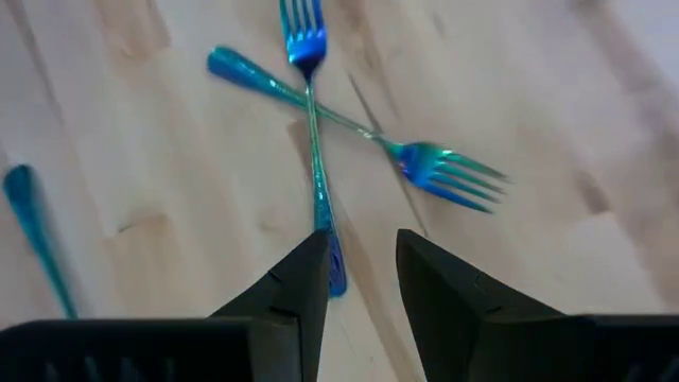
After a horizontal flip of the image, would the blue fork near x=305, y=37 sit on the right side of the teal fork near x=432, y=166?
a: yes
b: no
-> a
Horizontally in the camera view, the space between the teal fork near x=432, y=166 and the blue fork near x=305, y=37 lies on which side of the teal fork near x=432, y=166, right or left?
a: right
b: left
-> b
